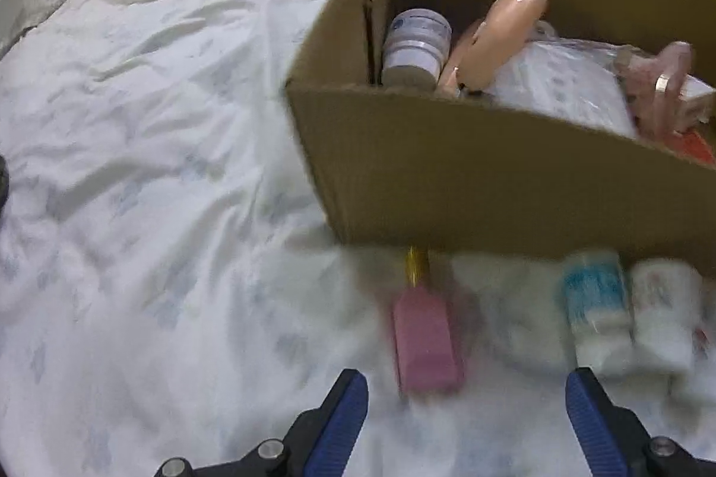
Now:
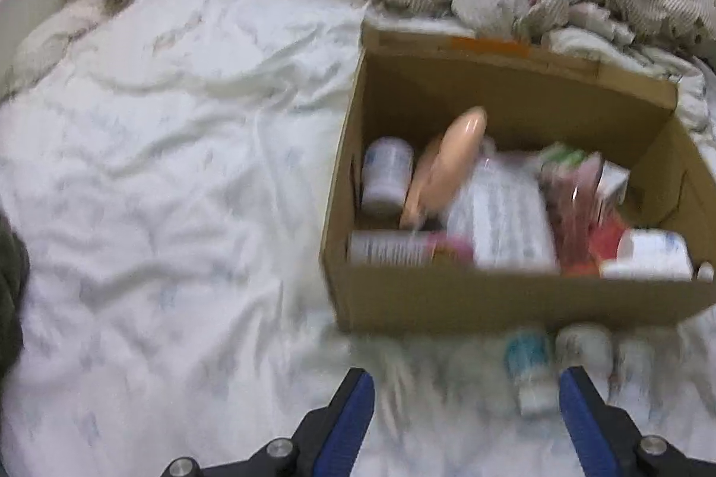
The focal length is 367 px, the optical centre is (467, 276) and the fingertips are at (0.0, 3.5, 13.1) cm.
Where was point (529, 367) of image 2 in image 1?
[596, 308]
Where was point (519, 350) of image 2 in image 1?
[583, 284]
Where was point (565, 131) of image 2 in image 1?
[639, 34]
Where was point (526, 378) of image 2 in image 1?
[591, 324]
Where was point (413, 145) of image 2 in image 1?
[453, 25]
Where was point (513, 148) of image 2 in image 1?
[579, 38]
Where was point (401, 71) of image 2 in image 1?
out of view
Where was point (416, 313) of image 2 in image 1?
[438, 216]
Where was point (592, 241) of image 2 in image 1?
[678, 146]
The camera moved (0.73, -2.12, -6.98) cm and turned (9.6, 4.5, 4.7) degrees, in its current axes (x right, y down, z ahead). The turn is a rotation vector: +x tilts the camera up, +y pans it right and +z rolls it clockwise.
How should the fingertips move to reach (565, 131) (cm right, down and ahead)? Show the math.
Match in image 1: (639, 34)
Lens distortion: too large to triangulate
Depth ≈ 31.2 cm
Right of the camera ≈ 9.1 cm
Down from the camera ≈ -13.5 cm
Offset = (right, down, depth) - fingertips = (9.1, -13.5, 31.2) - (0.0, 3.5, 13.1) = (9.1, -17.0, 18.1) cm
Between the fingers? no
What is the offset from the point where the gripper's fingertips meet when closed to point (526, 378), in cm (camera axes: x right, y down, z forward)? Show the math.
Match in image 1: (591, 324)
Lens distortion: small
With the camera's turn undone = (591, 324) rotated by (-9.6, -4.5, -4.7) degrees = (569, 377)
Shift in x = 569 - 526 = 43 px
Pixels from centre = 569 - 467 = 102 px
Depth = (focal length × move right - pixels from centre × move ahead) / shift = (367 × 0.73 - 102 × (-6.98)) / 43 = (267.91 - (-711.96)) / 43 = 979.87 / 43 = 22.8 cm
Right of the camera ≈ 3.8 cm
Down from the camera ≈ 6.5 cm
Offset = (right, down, depth) - fingertips = (3.8, 6.5, 22.8) - (0.0, 3.5, 13.1) = (3.8, 3.0, 9.7) cm
Between the fingers? no
